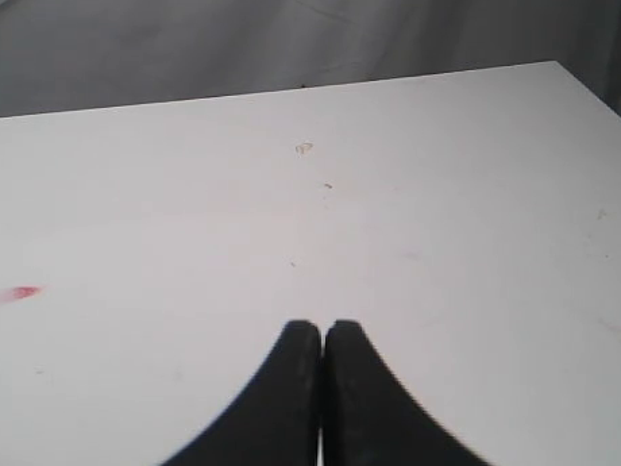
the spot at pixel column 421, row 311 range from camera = 39.7 cm.
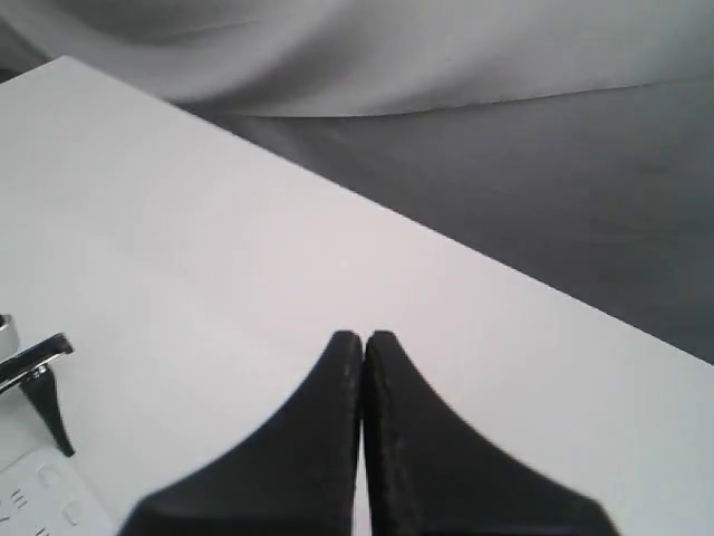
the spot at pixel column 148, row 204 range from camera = 70.4 cm.
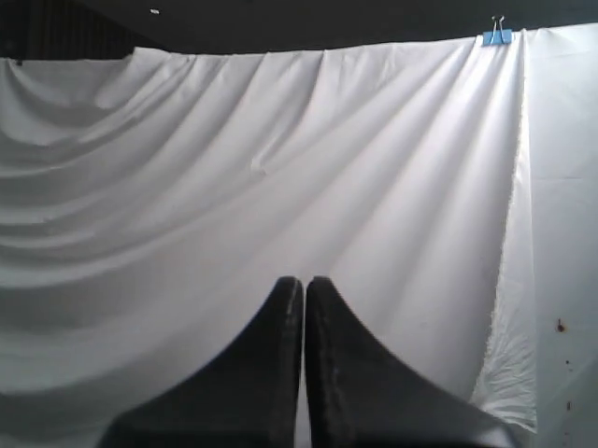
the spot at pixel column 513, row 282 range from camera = 80.9 cm.
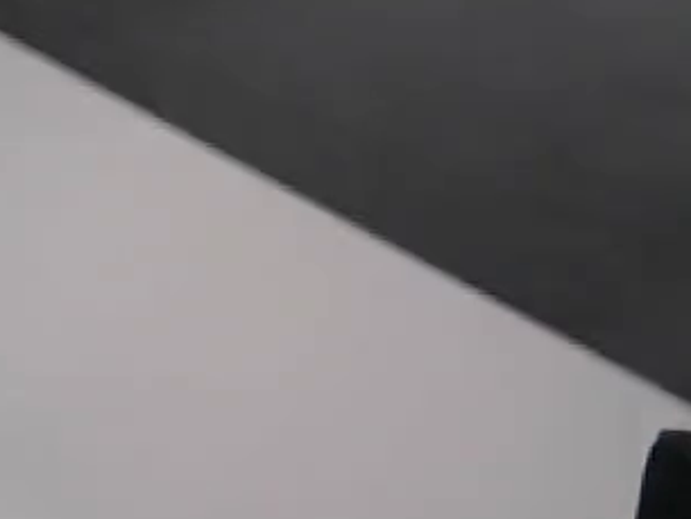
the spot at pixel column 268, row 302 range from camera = 53.2 cm.
